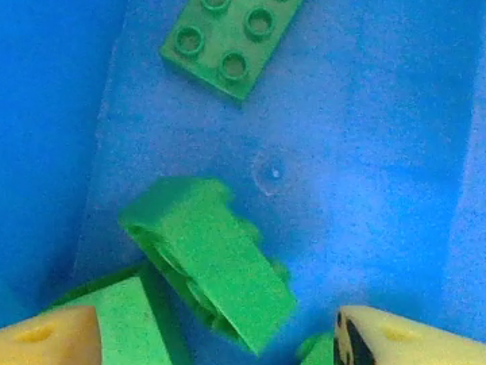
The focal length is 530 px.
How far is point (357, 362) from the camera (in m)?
0.080
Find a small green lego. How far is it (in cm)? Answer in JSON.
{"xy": [201, 246], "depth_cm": 14.1}
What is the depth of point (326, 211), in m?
0.182
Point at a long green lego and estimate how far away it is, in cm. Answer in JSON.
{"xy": [234, 20], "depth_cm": 16.9}
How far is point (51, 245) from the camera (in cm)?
15.6
